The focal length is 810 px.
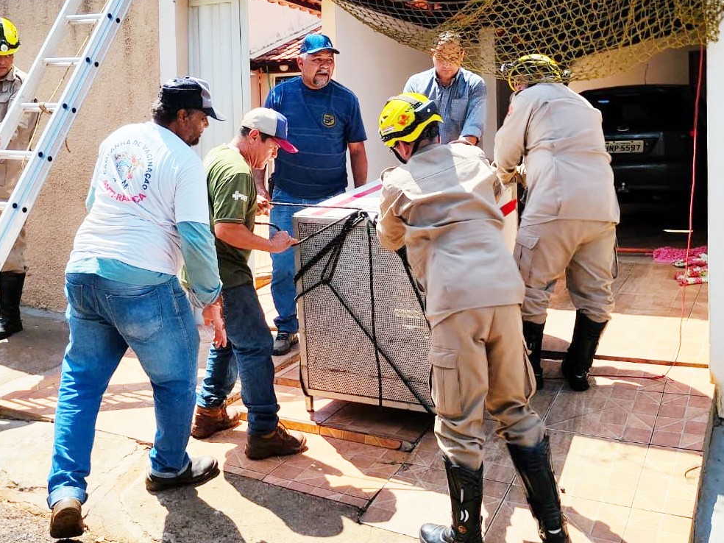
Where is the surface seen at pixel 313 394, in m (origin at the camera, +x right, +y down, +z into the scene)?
(-0.26, 0.66, 4.32)

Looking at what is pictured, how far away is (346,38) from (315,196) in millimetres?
2615

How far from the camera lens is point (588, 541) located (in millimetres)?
3133

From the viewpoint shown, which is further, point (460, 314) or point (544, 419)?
point (544, 419)

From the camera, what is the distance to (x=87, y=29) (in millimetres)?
6247

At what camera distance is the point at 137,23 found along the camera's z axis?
6022 mm

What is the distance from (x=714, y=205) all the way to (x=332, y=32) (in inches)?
161

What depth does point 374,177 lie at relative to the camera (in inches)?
321

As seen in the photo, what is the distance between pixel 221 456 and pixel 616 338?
2.66 meters

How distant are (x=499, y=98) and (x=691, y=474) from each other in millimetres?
8201

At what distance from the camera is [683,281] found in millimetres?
6262

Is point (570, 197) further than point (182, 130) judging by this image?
Yes

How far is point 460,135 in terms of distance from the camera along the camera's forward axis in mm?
5244

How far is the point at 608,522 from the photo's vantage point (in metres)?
3.25

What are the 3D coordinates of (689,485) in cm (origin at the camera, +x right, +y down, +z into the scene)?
(140, 92, 347)

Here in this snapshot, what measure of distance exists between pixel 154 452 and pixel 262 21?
32.0 feet

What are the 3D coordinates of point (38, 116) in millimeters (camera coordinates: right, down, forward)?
(-2185, -1046, 5415)

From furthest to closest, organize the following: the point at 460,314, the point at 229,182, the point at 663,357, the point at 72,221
the point at 72,221 > the point at 663,357 > the point at 229,182 > the point at 460,314

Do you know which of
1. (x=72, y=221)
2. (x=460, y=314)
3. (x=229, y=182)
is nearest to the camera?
(x=460, y=314)

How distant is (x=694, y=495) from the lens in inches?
134

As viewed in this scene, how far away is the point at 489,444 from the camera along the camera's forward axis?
393cm

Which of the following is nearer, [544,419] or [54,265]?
[544,419]

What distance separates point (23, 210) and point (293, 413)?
1840mm
